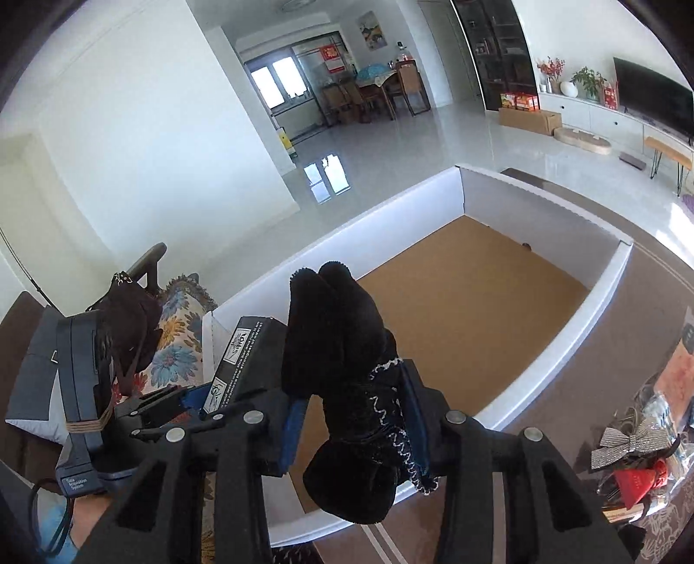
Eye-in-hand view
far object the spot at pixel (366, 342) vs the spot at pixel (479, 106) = spot at pixel (479, 106)
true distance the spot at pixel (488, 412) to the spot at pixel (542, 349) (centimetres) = 15
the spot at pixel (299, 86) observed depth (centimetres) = 379
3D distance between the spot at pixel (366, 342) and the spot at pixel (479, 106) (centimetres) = 440
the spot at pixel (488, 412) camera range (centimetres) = 14
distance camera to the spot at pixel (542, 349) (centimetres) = 23
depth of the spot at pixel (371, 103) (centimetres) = 364
